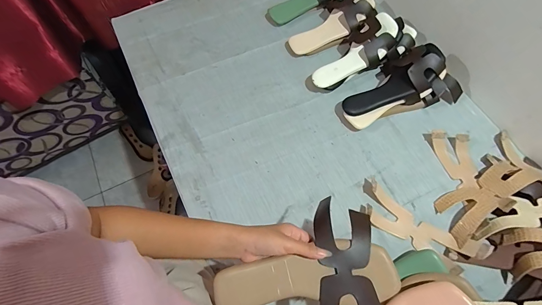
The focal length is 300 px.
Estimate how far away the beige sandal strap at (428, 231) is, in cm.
55.9
